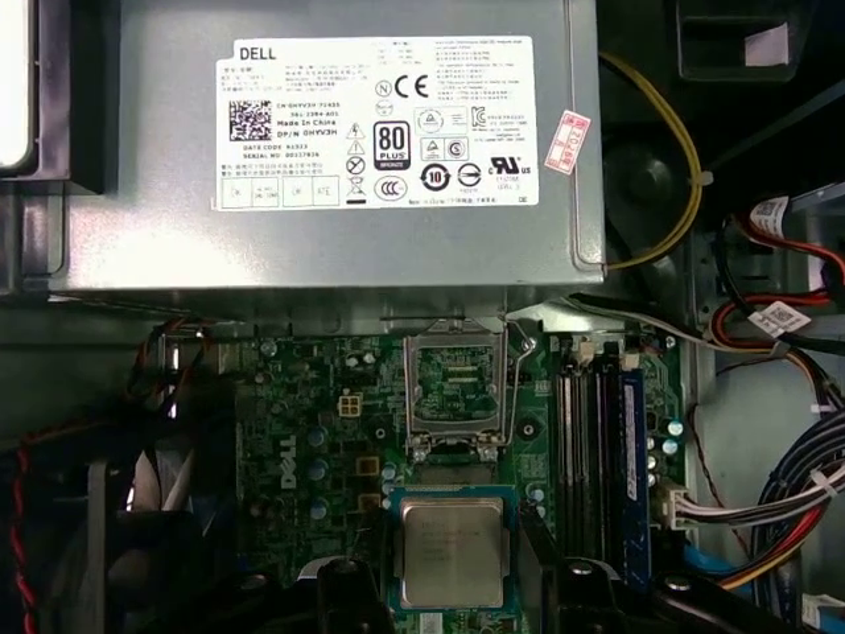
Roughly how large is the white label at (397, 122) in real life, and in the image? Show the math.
Real size ≈ 7.7 cm
Edge pixels: (217, 125), (535, 120)
Size in pixels = √((535 − 217)² + (125 − 120)²) = 318 px
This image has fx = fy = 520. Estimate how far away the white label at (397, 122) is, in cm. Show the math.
Depth = focal length × real size ÷ size in pixels = 520 × 7.7 ÷ 318 = 12.6 cm
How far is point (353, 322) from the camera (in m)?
0.27
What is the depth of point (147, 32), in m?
0.12
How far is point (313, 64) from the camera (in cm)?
12.6
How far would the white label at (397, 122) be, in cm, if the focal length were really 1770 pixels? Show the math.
Depth = focal length × real size ÷ size in pixels = 1770 × 7.7 ÷ 318 = 42.9 cm
